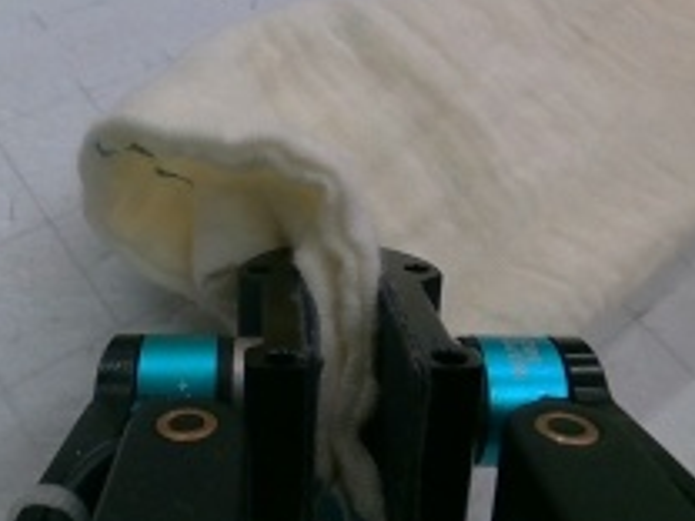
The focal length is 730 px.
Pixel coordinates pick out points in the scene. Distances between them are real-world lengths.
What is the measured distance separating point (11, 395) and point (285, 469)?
0.052m

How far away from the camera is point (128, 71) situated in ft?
0.469

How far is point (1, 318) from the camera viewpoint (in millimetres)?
108

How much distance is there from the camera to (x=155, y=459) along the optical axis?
6.3cm

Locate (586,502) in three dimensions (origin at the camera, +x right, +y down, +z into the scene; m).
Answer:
(0.019, 0.020, 0.062)

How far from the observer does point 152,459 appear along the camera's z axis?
6.3cm

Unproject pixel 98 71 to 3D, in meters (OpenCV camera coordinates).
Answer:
(-0.050, -0.038, 0.141)

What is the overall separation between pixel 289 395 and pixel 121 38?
4.12 inches

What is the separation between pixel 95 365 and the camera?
4.25 inches

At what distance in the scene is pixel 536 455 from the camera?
6.8 centimetres

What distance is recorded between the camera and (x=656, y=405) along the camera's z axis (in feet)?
0.426

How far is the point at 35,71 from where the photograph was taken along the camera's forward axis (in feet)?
0.450

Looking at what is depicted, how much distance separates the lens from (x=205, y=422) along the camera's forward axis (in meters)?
0.068

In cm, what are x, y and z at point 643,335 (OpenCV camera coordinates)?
(5.2, 1.3, 13.5)
